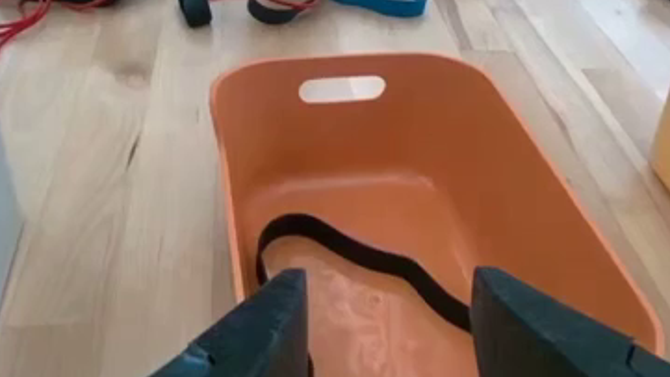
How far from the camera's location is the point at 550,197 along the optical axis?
26.3cm

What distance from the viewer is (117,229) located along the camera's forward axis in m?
0.321

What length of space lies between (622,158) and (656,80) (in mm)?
119

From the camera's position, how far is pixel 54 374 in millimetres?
258

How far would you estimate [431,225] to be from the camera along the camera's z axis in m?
0.337

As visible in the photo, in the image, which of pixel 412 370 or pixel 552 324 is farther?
pixel 412 370

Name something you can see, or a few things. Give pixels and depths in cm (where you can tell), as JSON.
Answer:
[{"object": "red-orange basket", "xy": [550, 182], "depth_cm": 26.3}, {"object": "black band", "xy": [370, 260]}]

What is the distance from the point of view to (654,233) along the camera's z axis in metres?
0.353

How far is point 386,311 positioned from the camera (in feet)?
0.963

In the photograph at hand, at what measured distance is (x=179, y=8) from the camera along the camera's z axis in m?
0.502

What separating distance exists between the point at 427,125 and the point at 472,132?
0.029 m

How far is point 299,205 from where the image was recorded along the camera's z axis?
0.340 meters

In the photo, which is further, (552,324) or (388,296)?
(388,296)

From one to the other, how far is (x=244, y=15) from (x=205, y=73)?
9.2cm

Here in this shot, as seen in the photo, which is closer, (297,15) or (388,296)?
(388,296)

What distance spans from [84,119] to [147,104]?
0.135ft

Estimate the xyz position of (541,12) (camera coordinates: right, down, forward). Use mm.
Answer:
(187, -160, 551)

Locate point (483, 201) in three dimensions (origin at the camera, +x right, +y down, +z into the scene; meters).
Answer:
(0.078, 0.007, 0.318)
